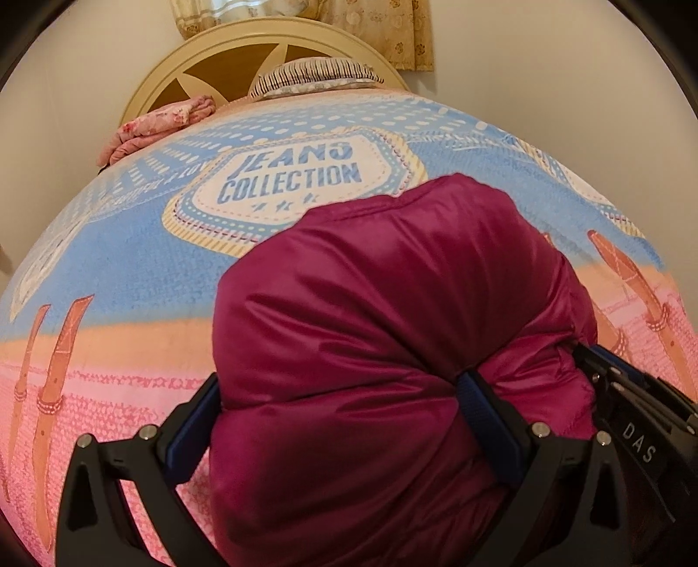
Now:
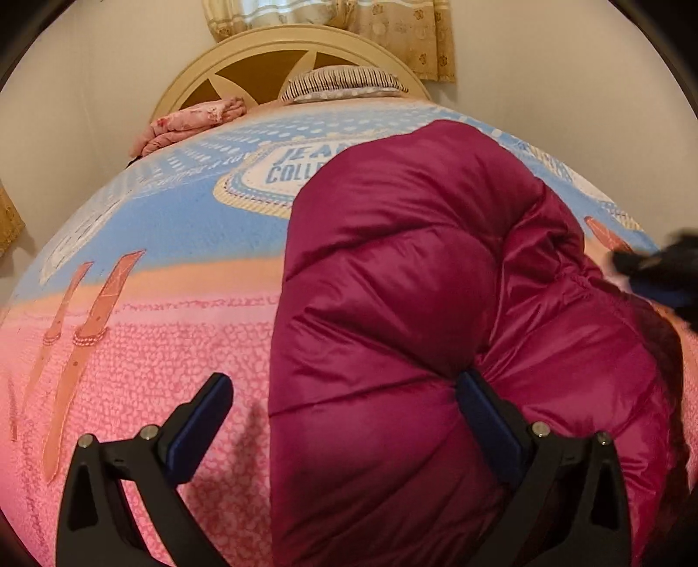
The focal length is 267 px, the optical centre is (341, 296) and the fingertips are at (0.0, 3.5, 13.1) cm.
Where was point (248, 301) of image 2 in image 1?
[189, 382]
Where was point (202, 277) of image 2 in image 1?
[143, 343]
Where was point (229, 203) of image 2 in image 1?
[176, 234]
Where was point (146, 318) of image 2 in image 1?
[95, 392]
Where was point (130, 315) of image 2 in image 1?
[80, 386]
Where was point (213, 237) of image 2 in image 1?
[156, 284]
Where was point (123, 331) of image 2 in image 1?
[76, 405]
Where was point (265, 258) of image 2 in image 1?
[206, 321]
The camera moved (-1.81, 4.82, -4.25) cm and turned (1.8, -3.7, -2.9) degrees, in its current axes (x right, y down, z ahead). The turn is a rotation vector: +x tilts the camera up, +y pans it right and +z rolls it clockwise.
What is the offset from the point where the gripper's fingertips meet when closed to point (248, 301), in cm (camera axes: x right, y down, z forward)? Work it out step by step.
In image 1: (189, 382)
Lens distortion: too large to triangulate
Depth ≈ 18.1 cm
Right of the camera ≈ -6.5 cm
Down from the camera ≈ 0.3 cm
From the fingertips = (right, down, depth) - fingertips = (-6.5, 0.3, 18.1) - (0.0, 3.5, 13.1) = (-6.5, -3.2, 5.0) cm
Would closing now pinch that exact spot? no
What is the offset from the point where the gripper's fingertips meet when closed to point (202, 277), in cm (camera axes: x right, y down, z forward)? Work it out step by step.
In image 1: (143, 343)
Lens distortion: too large to triangulate
Depth ≈ 20.3 cm
Right of the camera ≈ -11.7 cm
Down from the camera ≈ -1.6 cm
From the fingertips = (right, down, depth) - fingertips = (-11.7, -1.6, 20.3) - (0.0, 3.5, 13.1) = (-11.7, -5.1, 7.2) cm
Would closing now pinch that exact spot? no
